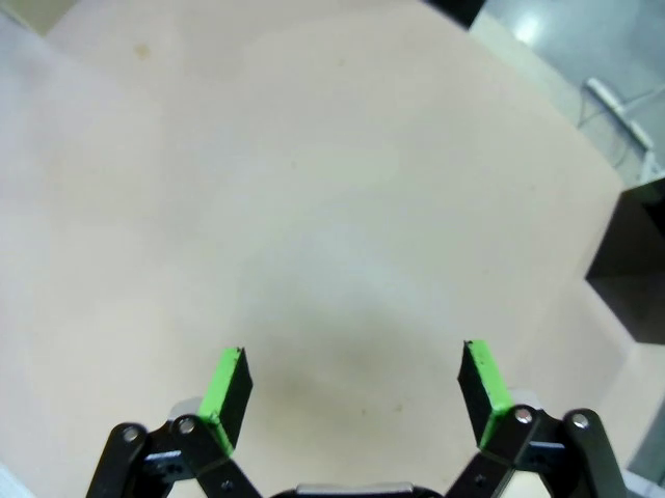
Operator: Estimate how far from the lens pixel column 505, row 183 is. Answer in a sentence.
Robot: The z-distance from the camera to pixel column 505, row 183 is 28.7 centimeters.
Operator: Which sits further from the lens, pixel column 621, row 420 or pixel column 594, row 23? Answer in a sentence.
Robot: In terms of distance to the camera, between pixel column 594, row 23 and pixel column 621, row 420 the larger belongs to pixel column 594, row 23.
Operator: In this picture, how far from the camera is pixel column 561, row 155? Answer in a sentence.
Robot: Pixel column 561, row 155 appears at a camera distance of 29.7 centimeters.
Operator: Seen from the camera, which is farther off, pixel column 547, row 234 or pixel column 515, row 434? Answer in a sentence.
Robot: For pixel column 547, row 234 versus pixel column 515, row 434, the deeper object is pixel column 547, row 234.
Operator: What depth would a depth sensor at the camera report for pixel column 472, row 314? Answer in a sentence.
Robot: Pixel column 472, row 314 has a depth from the camera of 27.5 centimeters.
Operator: Determine the distance from pixel column 505, row 183 to pixel column 547, row 234. Answer in a sentence.
Robot: Measured point to point, pixel column 505, row 183 and pixel column 547, row 234 are 5.8 centimeters apart.
